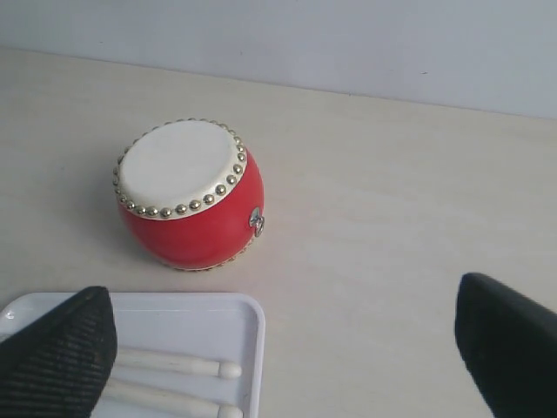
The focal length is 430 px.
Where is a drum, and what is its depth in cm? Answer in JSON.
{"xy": [188, 185], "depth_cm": 36.8}
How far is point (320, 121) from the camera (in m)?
0.566
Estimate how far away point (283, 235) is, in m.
0.453
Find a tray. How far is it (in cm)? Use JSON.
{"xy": [218, 326], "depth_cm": 39.4}
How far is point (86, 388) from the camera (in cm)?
10.5
